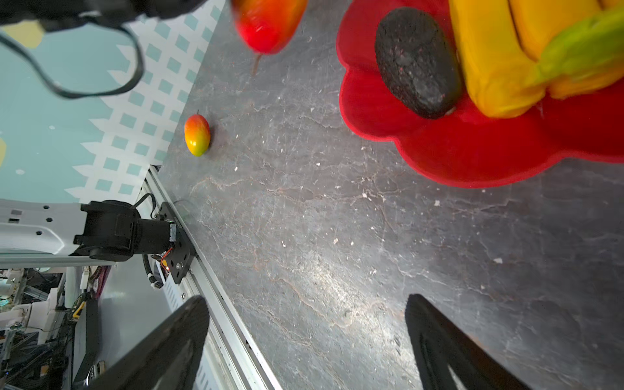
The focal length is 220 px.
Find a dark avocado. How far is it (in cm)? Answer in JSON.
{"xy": [417, 62], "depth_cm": 16.8}
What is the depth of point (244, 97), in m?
0.41
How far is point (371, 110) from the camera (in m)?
0.20
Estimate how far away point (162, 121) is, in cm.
63.4
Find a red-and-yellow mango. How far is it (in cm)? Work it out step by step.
Location: (270, 23)
Endpoints: (235, 27), (297, 27)
Span in the image = 297 − 235 = 62 px
True span ≈ 4.1 cm
Distance from the camera = focal length × true span ÷ span in the image = 220 × 4.1 ÷ 62 = 14.5 cm
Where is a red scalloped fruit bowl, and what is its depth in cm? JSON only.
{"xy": [456, 158], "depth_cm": 15.2}
